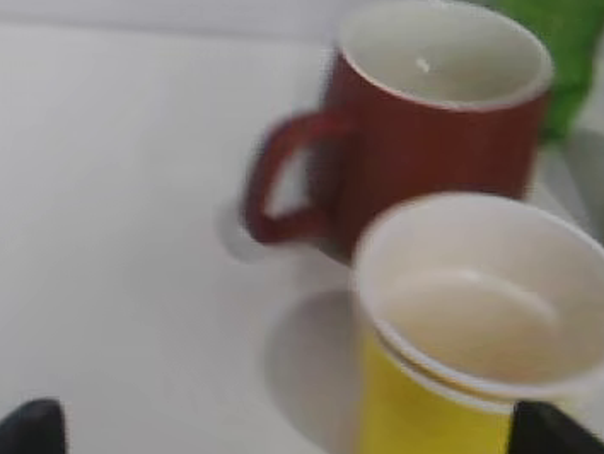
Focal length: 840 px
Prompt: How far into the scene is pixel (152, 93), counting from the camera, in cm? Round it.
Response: 43 centimeters.

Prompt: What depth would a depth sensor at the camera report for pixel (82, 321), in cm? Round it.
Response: 31 centimeters.

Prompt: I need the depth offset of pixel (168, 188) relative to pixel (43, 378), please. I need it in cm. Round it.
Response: 8 centimeters.

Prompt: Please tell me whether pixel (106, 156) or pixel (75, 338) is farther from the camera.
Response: Pixel (106, 156).

